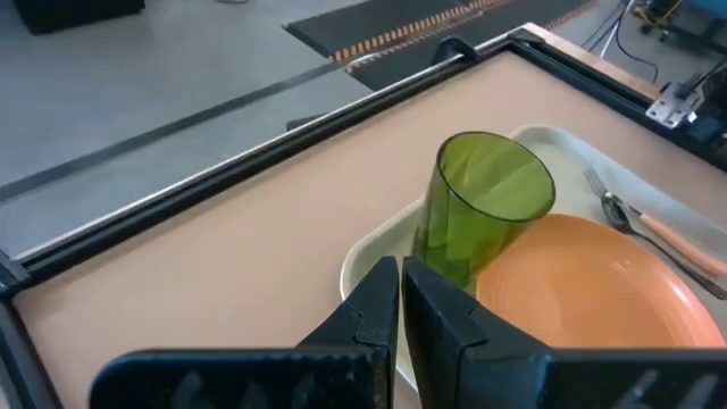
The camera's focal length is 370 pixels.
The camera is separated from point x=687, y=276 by 49 cm.
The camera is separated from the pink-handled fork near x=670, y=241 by 51 cm.
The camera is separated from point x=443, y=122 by 60 cm.
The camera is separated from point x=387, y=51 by 260 cm.
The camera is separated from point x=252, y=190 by 47 cm.
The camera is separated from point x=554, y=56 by 84 cm.
